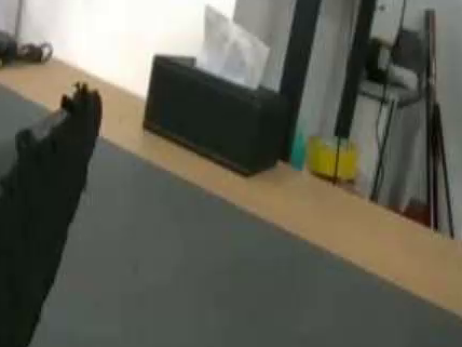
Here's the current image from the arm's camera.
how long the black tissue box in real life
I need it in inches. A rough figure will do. It measures roughly 9in.
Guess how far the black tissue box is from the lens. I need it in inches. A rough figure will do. Estimated at 32in.
